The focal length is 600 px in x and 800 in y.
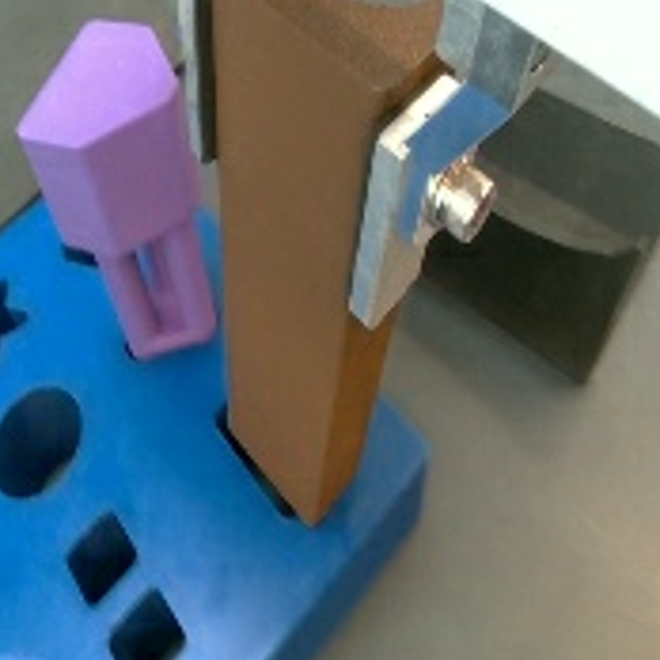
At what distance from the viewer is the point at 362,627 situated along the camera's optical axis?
10.25 inches

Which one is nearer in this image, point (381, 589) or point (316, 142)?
point (316, 142)

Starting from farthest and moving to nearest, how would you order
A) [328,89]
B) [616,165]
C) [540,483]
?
[616,165] > [540,483] > [328,89]

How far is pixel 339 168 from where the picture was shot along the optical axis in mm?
122

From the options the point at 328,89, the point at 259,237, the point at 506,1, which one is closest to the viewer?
the point at 506,1

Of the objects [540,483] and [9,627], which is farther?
[540,483]

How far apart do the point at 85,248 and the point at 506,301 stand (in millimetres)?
209

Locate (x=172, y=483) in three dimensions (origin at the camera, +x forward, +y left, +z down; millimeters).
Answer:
(239, 65, 47)

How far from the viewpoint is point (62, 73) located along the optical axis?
20.1 cm

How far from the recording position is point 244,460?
0.949ft

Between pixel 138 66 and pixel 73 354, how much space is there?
0.388ft

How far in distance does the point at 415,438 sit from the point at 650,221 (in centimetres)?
18.4

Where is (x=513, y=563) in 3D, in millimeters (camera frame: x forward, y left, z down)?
(272, -80, 77)

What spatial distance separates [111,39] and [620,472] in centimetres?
26.2

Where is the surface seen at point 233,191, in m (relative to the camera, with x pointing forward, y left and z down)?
(0.154, 0.025, -0.027)

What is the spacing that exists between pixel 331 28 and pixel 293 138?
0.066 feet

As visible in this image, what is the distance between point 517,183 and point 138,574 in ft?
0.899

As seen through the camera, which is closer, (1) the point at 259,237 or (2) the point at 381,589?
(1) the point at 259,237

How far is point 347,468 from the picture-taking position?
0.714 feet

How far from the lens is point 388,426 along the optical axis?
0.815 ft

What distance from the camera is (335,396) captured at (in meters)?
0.167

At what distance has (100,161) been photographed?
0.623 ft

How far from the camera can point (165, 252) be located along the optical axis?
0.245m
